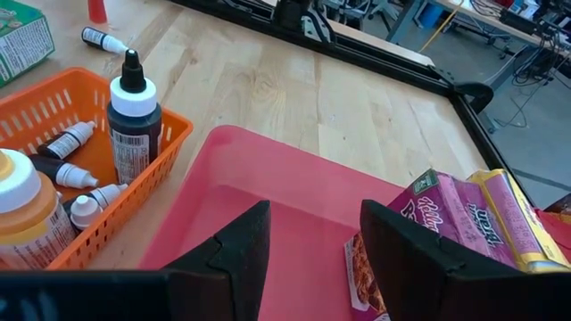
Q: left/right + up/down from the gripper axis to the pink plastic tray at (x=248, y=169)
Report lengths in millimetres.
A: left: 47, down: 44
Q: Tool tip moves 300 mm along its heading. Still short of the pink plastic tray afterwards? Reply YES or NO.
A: NO
